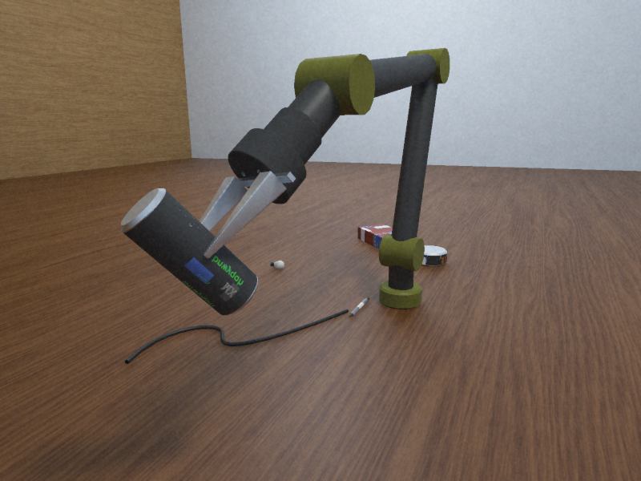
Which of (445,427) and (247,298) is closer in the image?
(247,298)

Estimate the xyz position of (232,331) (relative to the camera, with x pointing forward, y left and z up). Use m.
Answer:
(0.822, 0.156, -0.162)

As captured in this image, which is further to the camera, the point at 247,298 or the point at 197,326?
the point at 197,326

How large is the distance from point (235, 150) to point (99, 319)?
58.9 centimetres

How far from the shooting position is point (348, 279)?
42.73 inches

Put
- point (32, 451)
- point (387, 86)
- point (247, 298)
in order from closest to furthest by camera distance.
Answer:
point (247, 298)
point (32, 451)
point (387, 86)

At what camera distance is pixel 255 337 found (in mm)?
800

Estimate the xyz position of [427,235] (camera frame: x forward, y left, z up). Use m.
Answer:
(1.491, -0.346, 0.017)

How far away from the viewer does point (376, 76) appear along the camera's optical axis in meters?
0.588

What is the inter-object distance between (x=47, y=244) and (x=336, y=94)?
127.0 cm

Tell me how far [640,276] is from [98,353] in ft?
3.821

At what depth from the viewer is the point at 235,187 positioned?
494mm

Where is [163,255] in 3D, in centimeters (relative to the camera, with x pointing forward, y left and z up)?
(40.9, 14.0, -1.3)

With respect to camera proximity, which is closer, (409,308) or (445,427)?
(445,427)

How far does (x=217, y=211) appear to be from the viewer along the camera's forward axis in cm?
48.3

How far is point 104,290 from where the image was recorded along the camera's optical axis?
3.377 feet

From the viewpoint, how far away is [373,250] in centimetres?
132.3

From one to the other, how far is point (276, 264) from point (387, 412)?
2.027 ft

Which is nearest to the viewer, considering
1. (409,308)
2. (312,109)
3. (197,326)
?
(312,109)

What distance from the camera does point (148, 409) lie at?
602 mm

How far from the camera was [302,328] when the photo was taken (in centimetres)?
82.3

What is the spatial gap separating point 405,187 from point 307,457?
0.548 metres

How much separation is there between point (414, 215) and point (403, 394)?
37.9 centimetres
